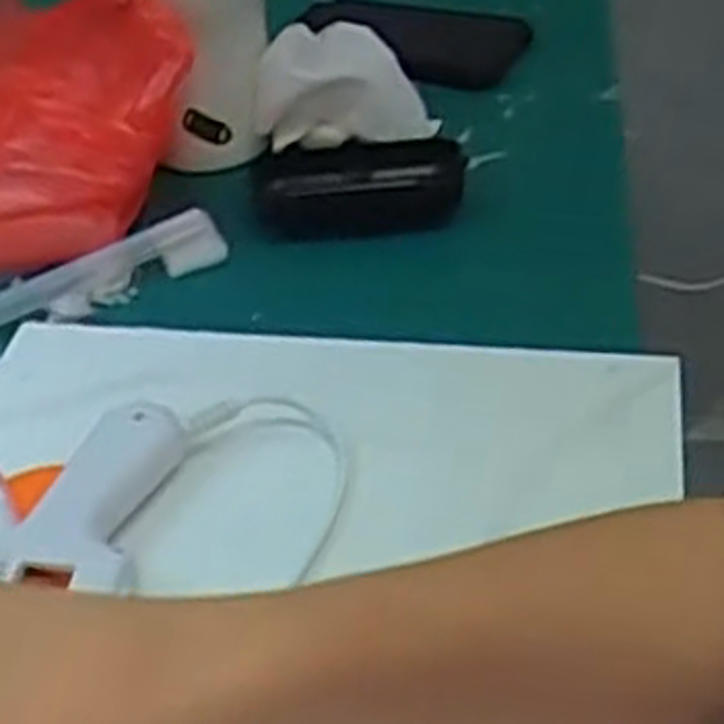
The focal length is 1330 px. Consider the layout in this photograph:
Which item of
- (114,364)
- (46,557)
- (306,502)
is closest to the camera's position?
(46,557)

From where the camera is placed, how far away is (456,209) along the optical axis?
0.676 meters

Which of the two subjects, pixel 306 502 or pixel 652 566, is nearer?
pixel 652 566

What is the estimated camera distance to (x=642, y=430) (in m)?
0.560

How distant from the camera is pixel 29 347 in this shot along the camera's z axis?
1.971 ft

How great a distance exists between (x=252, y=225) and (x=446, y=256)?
101mm

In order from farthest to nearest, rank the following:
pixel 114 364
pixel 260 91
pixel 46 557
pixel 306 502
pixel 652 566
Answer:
pixel 260 91 > pixel 114 364 > pixel 306 502 > pixel 46 557 > pixel 652 566

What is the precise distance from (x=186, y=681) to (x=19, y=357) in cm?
37.0

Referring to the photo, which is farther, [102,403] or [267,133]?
[267,133]

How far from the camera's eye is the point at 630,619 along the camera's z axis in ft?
1.113

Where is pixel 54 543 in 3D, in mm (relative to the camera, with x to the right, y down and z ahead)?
(-110, 64, 475)

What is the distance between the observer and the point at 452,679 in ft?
1.020

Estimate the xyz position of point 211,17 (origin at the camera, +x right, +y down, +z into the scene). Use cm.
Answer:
(-7.8, -17.8, 67.5)

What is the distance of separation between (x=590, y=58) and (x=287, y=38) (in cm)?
20.5

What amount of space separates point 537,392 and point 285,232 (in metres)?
0.177

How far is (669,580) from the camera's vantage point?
13.99 inches

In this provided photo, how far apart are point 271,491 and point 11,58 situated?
0.927 feet

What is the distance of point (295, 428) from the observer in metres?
0.547

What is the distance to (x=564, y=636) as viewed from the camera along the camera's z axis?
32.7 cm

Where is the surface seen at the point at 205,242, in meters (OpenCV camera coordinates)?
(-0.079, -0.060, 0.661)

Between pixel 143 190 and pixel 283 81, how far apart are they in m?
0.096

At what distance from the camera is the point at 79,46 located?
0.669 m

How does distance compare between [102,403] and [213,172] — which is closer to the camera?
[102,403]
